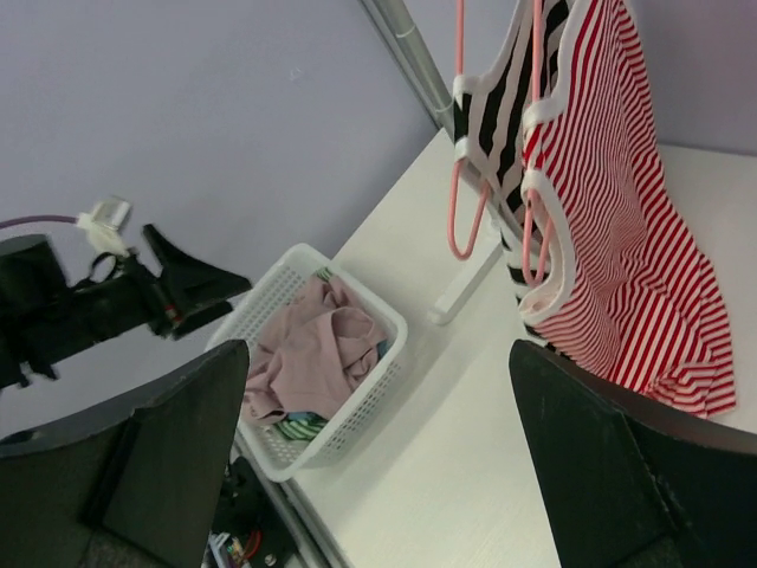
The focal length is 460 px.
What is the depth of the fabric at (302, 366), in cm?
63.7
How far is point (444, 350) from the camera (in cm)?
66.4
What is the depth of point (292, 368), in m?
0.631
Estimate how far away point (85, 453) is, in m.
0.068
